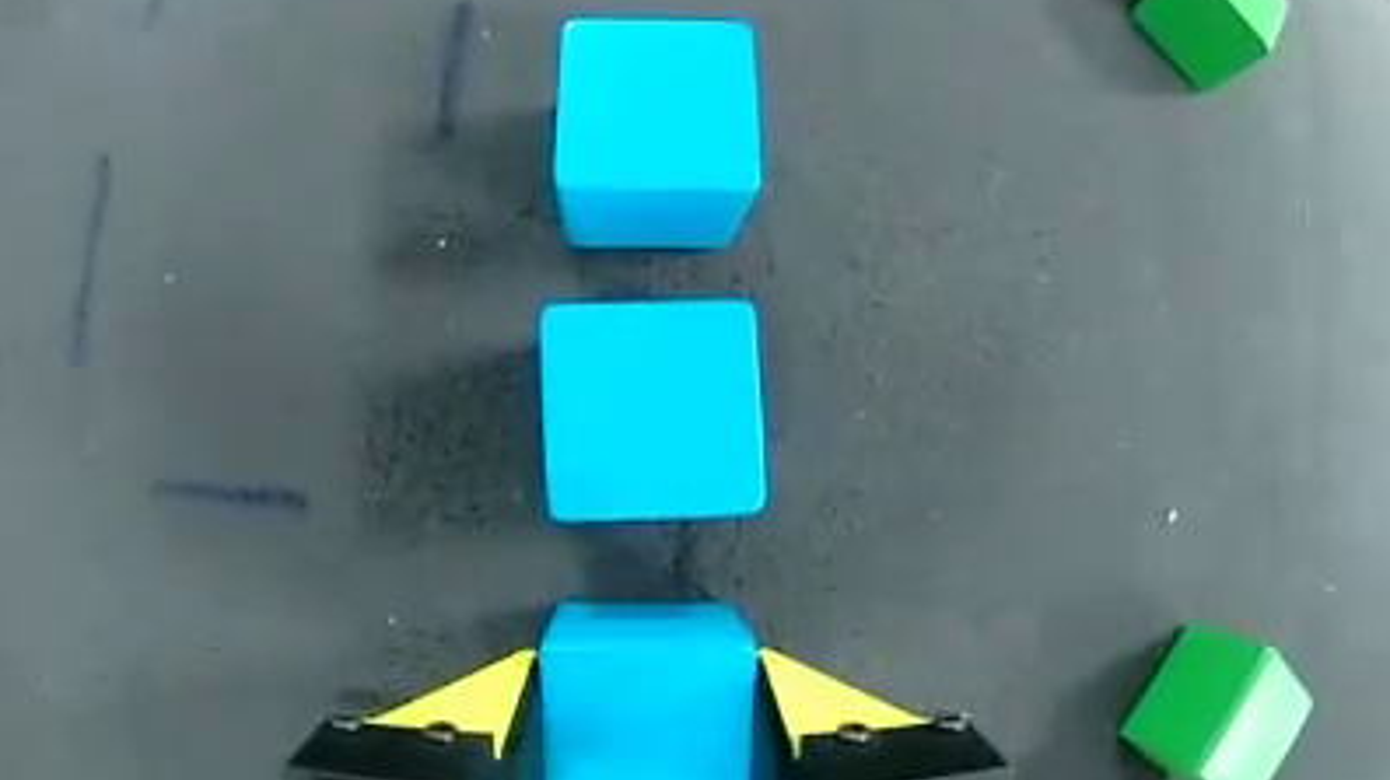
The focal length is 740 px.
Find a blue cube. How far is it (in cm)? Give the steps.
Location: (656, 166)
Endpoints: (558, 134), (761, 134)
Apparent size = 761 − 558 = 203 px
Real size ≈ 3.0 cm
Depth = focal length × real size / apparent size = 740 × 3.0 / 203 = 10.9 cm
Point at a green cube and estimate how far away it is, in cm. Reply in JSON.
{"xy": [1223, 708], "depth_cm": 10.3}
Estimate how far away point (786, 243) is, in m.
0.133
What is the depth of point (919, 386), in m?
0.131
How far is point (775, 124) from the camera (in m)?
0.136
